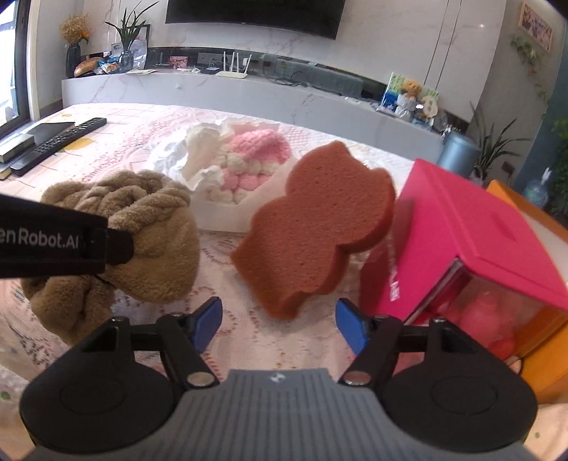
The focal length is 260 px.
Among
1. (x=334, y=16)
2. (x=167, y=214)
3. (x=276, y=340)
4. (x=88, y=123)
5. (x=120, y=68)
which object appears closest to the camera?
(x=167, y=214)

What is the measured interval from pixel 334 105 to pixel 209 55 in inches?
39.87

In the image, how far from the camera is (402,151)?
161.4 cm

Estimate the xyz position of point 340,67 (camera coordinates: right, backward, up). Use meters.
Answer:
(0.404, -1.537, 1.207)

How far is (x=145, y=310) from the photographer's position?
171 mm

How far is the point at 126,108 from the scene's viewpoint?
49.5cm

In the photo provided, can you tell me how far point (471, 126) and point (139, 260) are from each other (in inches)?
91.88

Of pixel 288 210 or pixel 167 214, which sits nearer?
pixel 167 214

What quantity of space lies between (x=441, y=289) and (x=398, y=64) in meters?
1.972

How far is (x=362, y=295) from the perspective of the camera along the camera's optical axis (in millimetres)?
213

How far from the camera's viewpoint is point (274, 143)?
0.737 ft

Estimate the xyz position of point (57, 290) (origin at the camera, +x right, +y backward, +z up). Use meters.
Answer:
(-0.118, -0.100, -0.026)

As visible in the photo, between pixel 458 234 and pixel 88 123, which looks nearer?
pixel 458 234

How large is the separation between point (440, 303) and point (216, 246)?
0.182m

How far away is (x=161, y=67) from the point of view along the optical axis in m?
1.610

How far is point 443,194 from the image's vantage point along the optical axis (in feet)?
0.431

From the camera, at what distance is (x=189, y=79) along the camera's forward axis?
1.476 m

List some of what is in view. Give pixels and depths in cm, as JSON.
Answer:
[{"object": "brown towel", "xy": [141, 227], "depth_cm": 14.2}, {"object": "pink box", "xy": [472, 227], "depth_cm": 10.9}]
